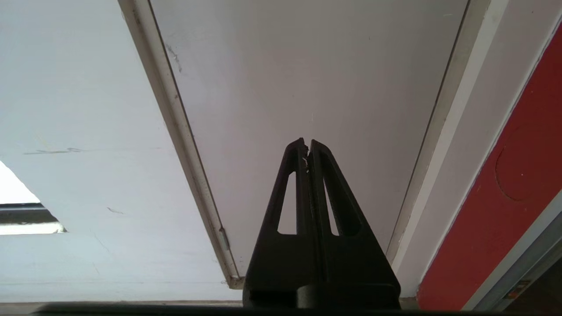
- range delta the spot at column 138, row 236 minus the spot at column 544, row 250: 326 millimetres
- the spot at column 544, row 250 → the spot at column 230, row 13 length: 685 millimetres
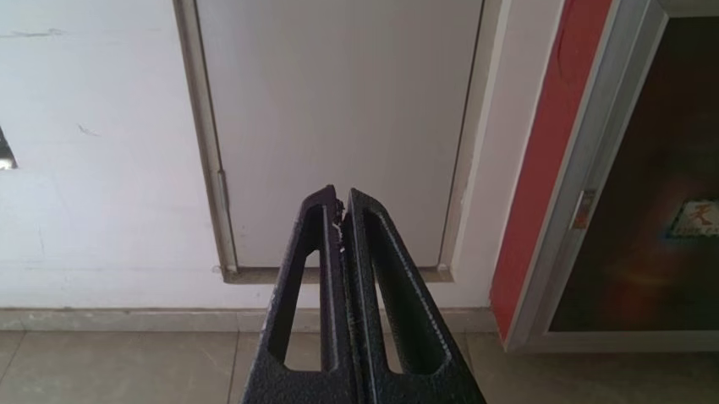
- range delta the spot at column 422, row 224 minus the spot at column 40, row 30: 360 millimetres
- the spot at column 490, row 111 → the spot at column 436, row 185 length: 220 millimetres
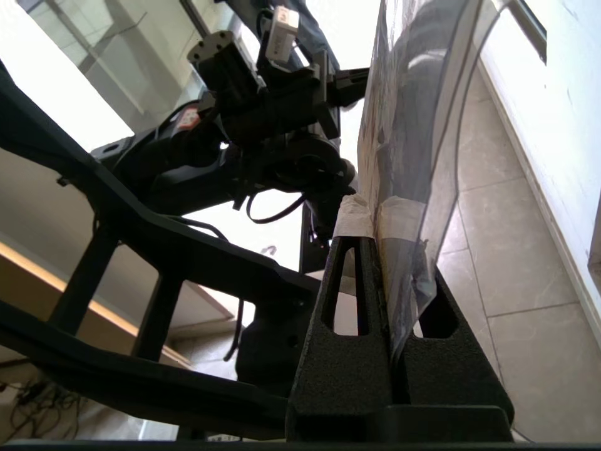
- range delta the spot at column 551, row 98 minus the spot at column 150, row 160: 616 millimetres
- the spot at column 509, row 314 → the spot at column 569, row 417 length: 351 millimetres
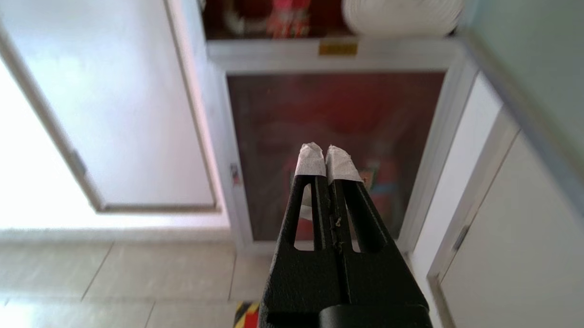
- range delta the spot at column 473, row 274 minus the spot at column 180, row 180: -491 millimetres
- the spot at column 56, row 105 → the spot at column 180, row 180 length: 497 millimetres
